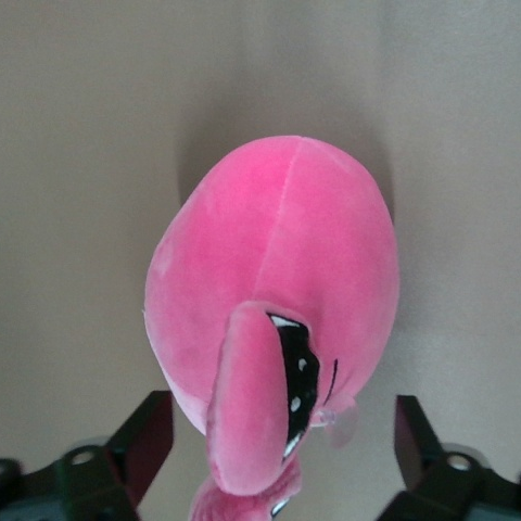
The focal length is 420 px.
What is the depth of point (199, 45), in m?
0.272
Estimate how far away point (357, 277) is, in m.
0.200
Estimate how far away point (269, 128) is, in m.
0.283
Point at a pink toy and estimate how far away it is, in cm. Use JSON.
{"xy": [276, 250], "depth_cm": 18.0}
